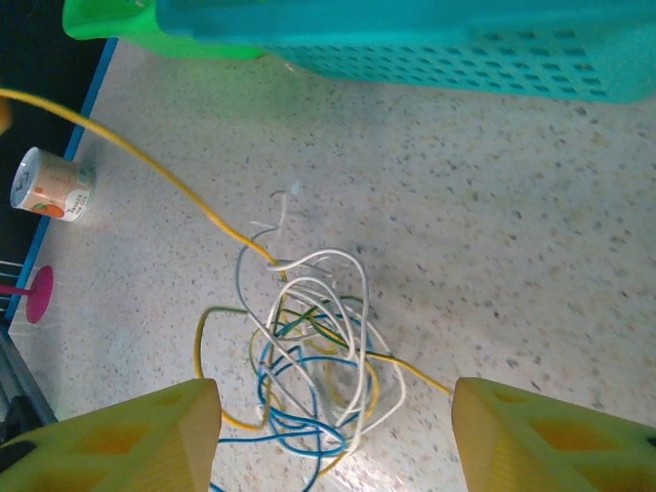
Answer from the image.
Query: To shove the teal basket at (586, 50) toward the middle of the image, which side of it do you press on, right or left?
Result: right
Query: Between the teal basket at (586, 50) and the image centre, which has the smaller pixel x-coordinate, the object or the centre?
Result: the centre
